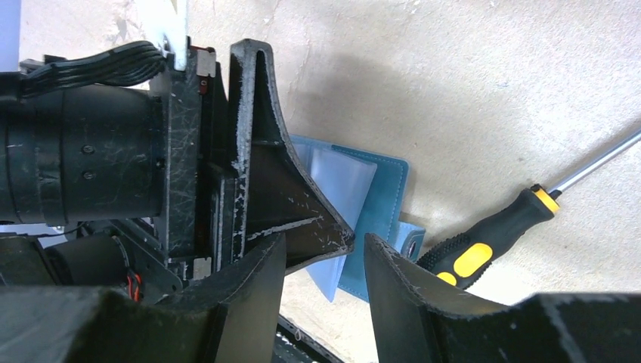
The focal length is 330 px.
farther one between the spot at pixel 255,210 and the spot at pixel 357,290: spot at pixel 357,290
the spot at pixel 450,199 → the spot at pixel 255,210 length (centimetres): 12.9
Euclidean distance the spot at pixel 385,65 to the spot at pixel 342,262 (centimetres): 13.4
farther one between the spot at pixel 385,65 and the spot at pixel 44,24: spot at pixel 44,24
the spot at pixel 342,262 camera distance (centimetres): 22.1
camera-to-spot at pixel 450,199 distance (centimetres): 21.1
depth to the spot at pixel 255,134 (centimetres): 13.6
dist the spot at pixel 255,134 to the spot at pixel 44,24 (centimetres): 40.6
